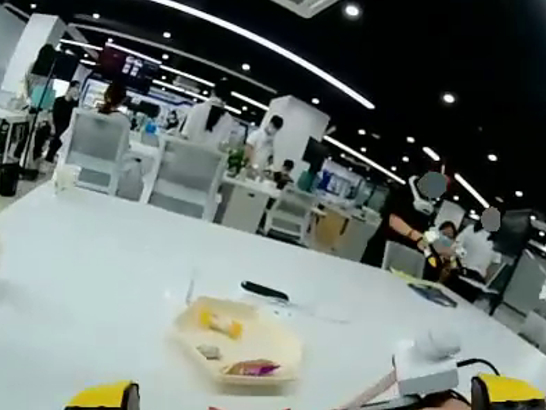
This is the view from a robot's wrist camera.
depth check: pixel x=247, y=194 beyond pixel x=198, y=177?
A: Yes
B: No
A
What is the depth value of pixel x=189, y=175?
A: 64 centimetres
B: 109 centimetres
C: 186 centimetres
C
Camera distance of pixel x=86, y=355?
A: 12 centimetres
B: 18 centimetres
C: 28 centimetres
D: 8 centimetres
C
